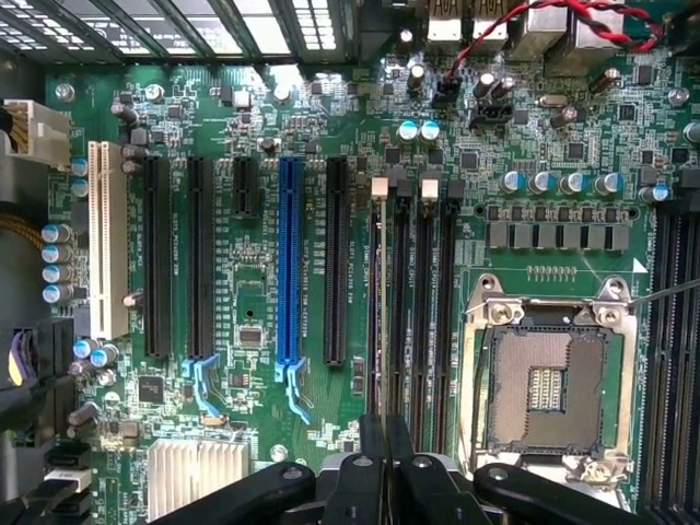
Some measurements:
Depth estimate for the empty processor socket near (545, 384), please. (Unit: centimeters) 19.3 cm
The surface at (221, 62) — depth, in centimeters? 19.1 cm
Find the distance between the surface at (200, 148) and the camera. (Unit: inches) 7.7 in
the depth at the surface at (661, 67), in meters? 0.183 m
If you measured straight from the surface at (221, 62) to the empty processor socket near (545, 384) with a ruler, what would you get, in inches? 8.1 in
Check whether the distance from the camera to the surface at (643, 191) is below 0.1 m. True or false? false
